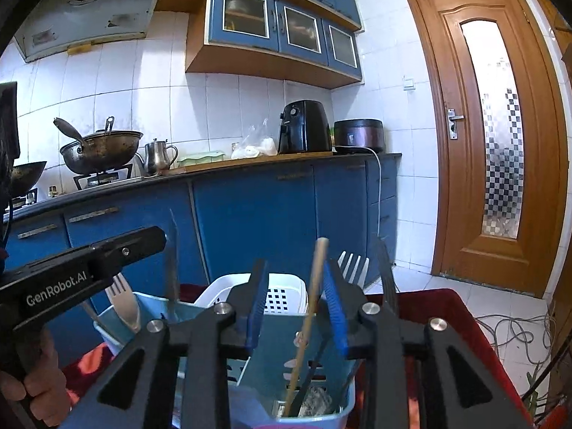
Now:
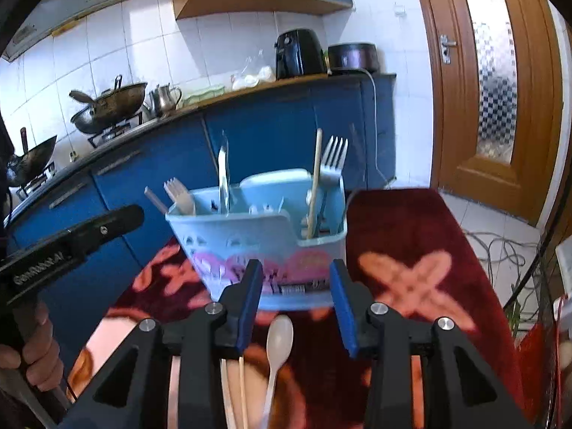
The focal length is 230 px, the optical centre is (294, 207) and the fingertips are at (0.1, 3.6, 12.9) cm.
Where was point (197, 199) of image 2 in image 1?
[143, 303]
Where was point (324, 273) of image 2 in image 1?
out of view
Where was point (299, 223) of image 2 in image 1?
[281, 367]
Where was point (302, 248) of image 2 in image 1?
[278, 424]
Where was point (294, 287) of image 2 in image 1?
out of view
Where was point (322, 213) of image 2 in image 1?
[318, 361]
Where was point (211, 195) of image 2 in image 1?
[160, 303]
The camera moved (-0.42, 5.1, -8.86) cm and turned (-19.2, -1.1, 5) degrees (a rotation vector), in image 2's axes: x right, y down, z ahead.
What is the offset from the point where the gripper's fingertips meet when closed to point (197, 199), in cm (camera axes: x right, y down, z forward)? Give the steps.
In image 1: (143, 303)
Lens distortion: too large to triangulate
Estimated depth: about 27.5 cm
Right of the camera: about -12.5 cm
Down from the camera: about -1.1 cm
Offset = (right, down, depth) - fingertips = (-12.5, -1.1, 27.5) - (0.1, 3.6, 12.9) = (-12.6, -4.7, 14.6) cm
Would the fingertips close on that exact spot? no
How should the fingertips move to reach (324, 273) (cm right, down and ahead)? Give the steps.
In image 1: out of view, so can't triangulate
Estimated depth: about 23.1 cm
Right of the camera: about 3.1 cm
Down from the camera: about 6.9 cm
Offset = (right, down, depth) - fingertips = (3.1, 6.9, 23.1) - (0.1, 3.6, 12.9) = (3.0, 3.3, 10.2) cm
Would the fingertips close on that exact spot? no
